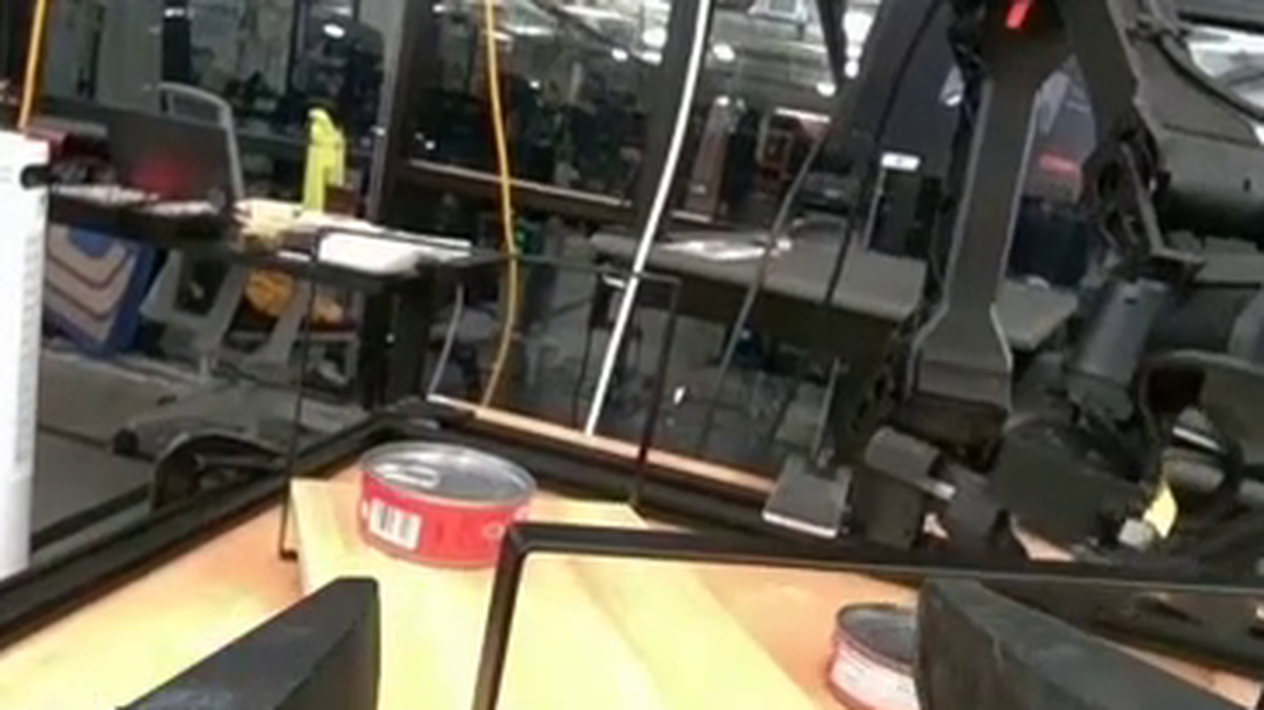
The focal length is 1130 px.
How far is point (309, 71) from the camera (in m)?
3.623
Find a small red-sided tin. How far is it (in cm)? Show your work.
Location: (448, 497)
Endpoints: (361, 505), (528, 505)
Size in pixels = 528 - 361 = 167 px
Actual size ≈ 8.0 cm
Distance = focal length × actual size / size in pixels = 1130 × 8.0 / 167 = 54.1 cm
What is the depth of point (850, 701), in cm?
57.0
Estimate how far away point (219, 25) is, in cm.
364.1
